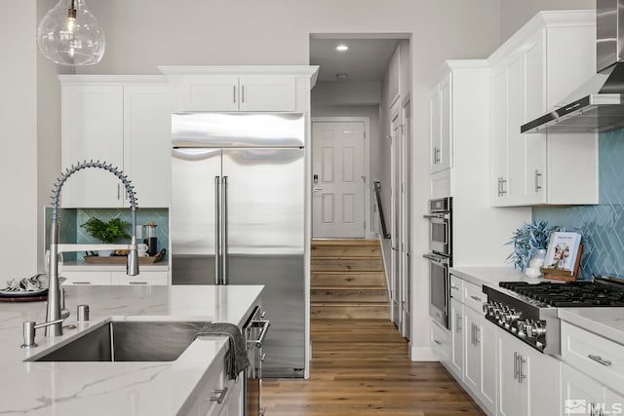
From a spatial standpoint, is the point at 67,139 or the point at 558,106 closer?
the point at 558,106

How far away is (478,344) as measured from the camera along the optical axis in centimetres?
353

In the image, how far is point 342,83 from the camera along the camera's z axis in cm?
894

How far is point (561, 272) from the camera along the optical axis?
136 inches

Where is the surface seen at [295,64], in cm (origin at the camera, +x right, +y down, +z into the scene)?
(-14, -128, 502)

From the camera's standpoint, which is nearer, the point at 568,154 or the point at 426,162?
the point at 568,154

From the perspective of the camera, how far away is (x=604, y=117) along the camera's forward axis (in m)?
2.78

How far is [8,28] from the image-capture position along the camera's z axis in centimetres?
455

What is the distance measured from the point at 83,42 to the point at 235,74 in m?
2.31

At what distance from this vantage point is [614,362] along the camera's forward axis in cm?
191

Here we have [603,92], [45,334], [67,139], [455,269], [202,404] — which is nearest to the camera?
[202,404]

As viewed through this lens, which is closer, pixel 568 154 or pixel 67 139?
pixel 568 154

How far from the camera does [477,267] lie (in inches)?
165

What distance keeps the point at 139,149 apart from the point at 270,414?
8.46 feet

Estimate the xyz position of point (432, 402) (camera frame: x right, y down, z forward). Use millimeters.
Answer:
(823, 1332, 3842)

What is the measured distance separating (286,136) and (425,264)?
5.57 feet

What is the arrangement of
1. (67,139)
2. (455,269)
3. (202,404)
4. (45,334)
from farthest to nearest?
(67,139)
(455,269)
(45,334)
(202,404)

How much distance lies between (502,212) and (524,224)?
7.1 inches

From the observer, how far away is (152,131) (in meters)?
4.93

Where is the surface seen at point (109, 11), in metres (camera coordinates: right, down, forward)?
(-1.85, -1.80, 5.14)

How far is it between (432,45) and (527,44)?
1.60 m

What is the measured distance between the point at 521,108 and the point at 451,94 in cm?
74

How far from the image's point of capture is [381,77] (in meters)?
8.57
